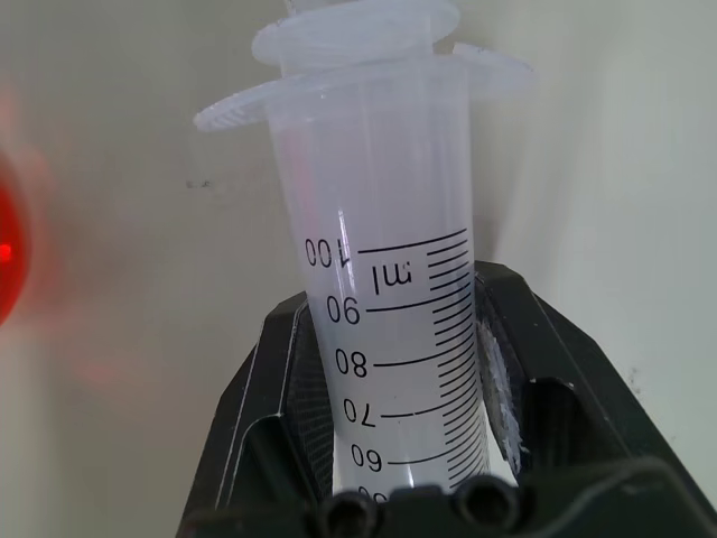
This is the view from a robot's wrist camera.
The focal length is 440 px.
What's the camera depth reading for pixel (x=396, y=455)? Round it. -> approximately 8 centimeters
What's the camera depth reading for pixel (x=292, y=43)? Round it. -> approximately 7 centimeters
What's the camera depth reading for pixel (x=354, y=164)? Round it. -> approximately 7 centimeters
